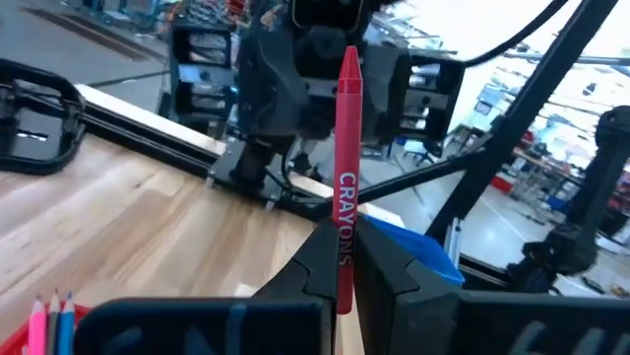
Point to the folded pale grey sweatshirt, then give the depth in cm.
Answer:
No folded pale grey sweatshirt in view, so I can't say.
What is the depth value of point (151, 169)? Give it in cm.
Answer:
About 49.7 cm
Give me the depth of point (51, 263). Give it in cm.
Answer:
About 29.3 cm
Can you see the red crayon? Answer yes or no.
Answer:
Yes
